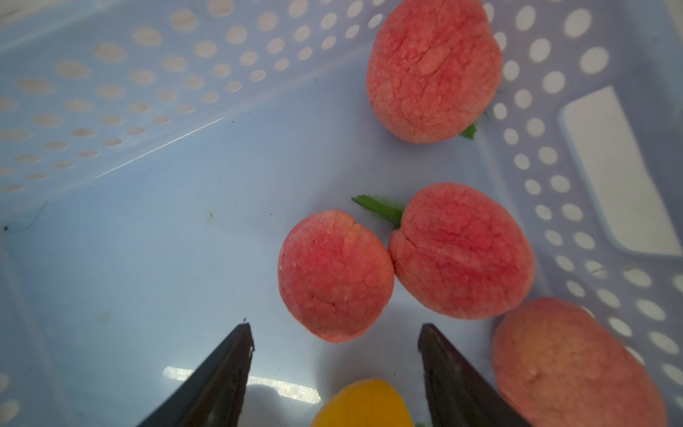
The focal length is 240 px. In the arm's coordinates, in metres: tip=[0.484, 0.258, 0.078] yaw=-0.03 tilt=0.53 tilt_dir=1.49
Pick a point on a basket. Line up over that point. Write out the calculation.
Basket: pixel (111, 74)
Spot straight below the gripper: (334, 335)
Gap right in the picture ≈ -0.086 m
Gap up in the picture ≈ 0.095 m
Picture right, in the arm's axes = (cos(yaw), sin(yaw)) = (cos(-0.03), sin(-0.03)) = (1.000, -0.030)
Picture up, in the arm's axes = (-sin(yaw), cos(yaw)) = (0.030, 1.000)
Move = gap right × picture right + gap up × picture up = -0.086 × (1.000, -0.030) + 0.095 × (0.030, 1.000) = (-0.083, 0.098) m
Goal = tip + move = (0.484, 0.258) + (-0.083, 0.098) = (0.401, 0.356) m
Length of the move = √((-0.083)² + 0.098²) = 0.128 m
Lined up before moving (within 0.02 m)? 0.128 ≥ 0.02, so no
